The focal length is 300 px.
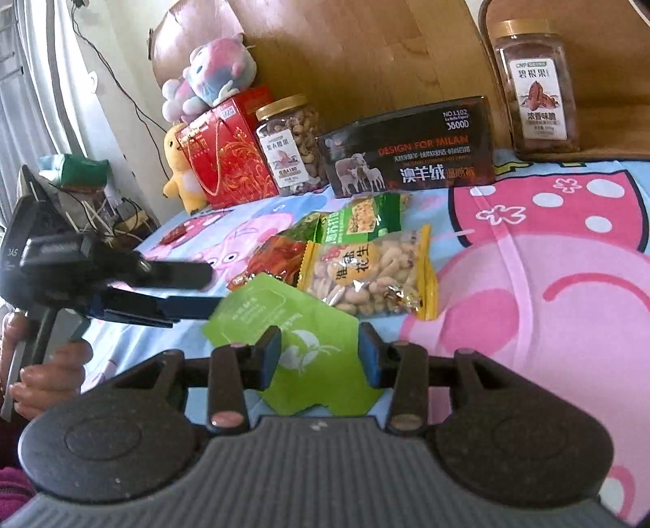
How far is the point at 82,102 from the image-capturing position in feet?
2.253

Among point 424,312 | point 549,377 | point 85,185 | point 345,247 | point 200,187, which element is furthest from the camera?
point 85,185

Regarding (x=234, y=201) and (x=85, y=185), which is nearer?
(x=234, y=201)

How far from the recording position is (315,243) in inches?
9.20

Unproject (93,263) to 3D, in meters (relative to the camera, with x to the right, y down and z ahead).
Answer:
(-0.116, 0.002, 0.127)

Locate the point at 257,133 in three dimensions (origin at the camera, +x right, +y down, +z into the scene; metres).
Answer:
(-0.095, -0.205, 0.452)

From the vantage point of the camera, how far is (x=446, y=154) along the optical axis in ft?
0.878

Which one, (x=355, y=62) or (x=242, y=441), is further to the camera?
(x=355, y=62)

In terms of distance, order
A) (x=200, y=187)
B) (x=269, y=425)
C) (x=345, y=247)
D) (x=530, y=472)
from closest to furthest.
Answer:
(x=530, y=472) → (x=269, y=425) → (x=345, y=247) → (x=200, y=187)

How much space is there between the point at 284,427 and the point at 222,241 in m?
0.376

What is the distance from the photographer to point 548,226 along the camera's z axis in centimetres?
16.6

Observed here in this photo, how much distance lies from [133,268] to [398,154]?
0.878ft

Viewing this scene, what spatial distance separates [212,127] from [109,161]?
58.6cm

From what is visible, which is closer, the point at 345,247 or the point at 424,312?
the point at 424,312

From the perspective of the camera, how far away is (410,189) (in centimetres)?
31.2

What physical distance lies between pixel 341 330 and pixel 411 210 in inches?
6.60

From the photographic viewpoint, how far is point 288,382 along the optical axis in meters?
0.131

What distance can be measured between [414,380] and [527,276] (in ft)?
0.392

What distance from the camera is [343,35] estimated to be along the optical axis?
1.315 ft

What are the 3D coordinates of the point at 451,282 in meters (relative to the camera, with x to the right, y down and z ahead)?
(0.081, 0.013, 0.168)

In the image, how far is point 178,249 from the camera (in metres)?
0.472

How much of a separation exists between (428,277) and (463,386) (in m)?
0.110

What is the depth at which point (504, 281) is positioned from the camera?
0.487 feet
